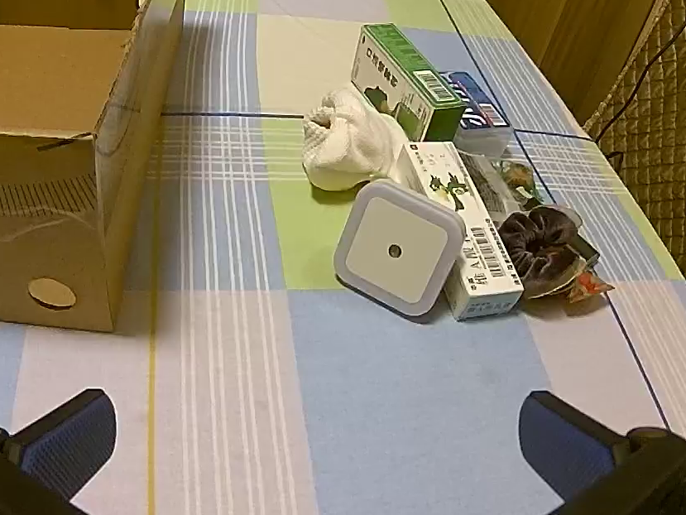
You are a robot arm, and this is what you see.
How do the white cloth at (350,144) and the clutter at (400,241) compare, which is closer to the camera?
Options: the white cloth | the clutter
Answer: the clutter
The clutter at (400,241) — how wide is it in reality?
Options: 35.1 cm | 11.3 cm | 6.4 cm | 19.9 cm
Answer: 6.4 cm
Could you estimate how far the cardboard box at (483,282) is from the camera?
Options: 35.0 cm | 50.1 cm
Answer: 35.0 cm
